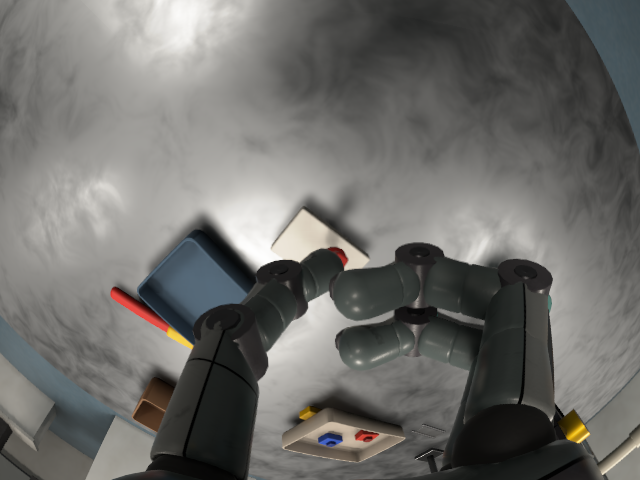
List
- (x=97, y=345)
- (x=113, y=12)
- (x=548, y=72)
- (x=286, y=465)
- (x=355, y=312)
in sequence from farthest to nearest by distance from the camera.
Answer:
(x=286, y=465), (x=97, y=345), (x=548, y=72), (x=113, y=12), (x=355, y=312)

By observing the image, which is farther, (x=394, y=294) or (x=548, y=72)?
(x=548, y=72)

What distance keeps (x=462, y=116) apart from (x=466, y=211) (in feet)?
0.320

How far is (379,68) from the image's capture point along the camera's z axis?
22.2 cm

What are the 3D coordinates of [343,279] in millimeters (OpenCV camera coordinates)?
(7, 11, 82)

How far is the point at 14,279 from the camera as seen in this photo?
0.304 metres

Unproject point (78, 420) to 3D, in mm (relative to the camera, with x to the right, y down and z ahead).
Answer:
(-2665, 1992, 1975)

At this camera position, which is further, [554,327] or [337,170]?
[554,327]

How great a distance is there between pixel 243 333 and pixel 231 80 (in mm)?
230

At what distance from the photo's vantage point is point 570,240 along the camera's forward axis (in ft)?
0.961

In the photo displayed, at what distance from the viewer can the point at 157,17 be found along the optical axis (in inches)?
7.50

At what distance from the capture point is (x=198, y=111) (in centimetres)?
23.3

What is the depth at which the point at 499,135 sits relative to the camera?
24.4 centimetres

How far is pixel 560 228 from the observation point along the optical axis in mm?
286

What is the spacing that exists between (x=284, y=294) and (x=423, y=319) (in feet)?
0.160

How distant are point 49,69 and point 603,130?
693 mm

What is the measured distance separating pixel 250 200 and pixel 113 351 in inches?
13.58

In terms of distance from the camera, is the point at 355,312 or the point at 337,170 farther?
the point at 337,170

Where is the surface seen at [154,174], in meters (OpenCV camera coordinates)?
(-0.165, -0.065, 0.254)

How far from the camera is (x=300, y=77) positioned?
22.5 centimetres

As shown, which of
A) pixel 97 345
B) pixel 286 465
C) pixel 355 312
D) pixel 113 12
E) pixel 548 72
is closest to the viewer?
pixel 355 312

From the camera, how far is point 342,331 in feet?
0.319

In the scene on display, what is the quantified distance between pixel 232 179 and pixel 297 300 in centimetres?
18.6
